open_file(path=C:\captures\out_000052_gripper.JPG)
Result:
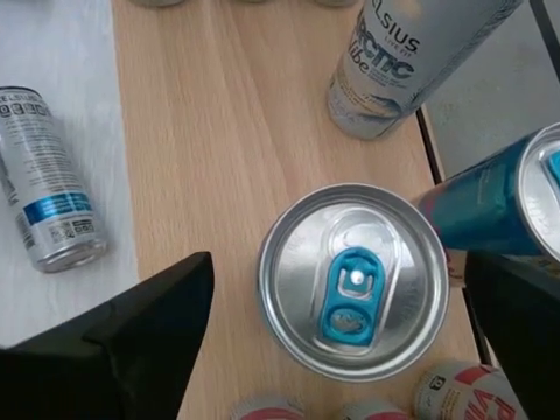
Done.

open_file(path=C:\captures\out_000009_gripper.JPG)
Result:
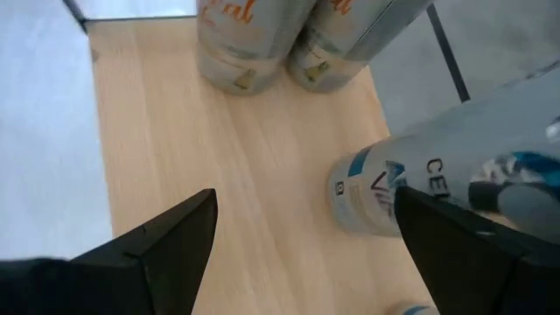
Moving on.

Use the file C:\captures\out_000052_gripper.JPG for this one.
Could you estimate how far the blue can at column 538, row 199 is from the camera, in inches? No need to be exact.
About 4 inches from the camera.
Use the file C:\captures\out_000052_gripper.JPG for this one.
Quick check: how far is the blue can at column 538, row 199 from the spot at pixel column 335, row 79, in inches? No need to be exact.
I get 6 inches.
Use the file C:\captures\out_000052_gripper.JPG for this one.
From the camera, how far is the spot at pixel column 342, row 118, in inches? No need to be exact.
It's about 9 inches away.
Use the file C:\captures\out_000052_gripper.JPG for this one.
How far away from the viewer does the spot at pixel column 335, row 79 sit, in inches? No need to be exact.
It's 9 inches away.
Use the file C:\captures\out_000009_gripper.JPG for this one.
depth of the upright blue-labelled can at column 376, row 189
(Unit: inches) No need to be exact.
Around 5 inches.
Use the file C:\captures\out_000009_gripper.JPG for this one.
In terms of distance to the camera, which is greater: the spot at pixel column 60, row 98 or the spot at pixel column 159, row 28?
The spot at pixel column 60, row 98 is further away.
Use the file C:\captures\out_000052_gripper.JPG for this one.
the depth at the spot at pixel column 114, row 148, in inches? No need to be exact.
15 inches, roughly.
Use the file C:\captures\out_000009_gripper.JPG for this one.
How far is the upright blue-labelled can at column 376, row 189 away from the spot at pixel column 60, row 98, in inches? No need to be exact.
About 13 inches apart.
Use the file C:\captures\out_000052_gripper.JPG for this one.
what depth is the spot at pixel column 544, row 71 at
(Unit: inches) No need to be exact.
53 inches.
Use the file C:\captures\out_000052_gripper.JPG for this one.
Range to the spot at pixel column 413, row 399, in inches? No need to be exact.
9 inches, roughly.
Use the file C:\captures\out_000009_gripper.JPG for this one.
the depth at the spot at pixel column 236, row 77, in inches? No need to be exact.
Roughly 7 inches from the viewpoint.
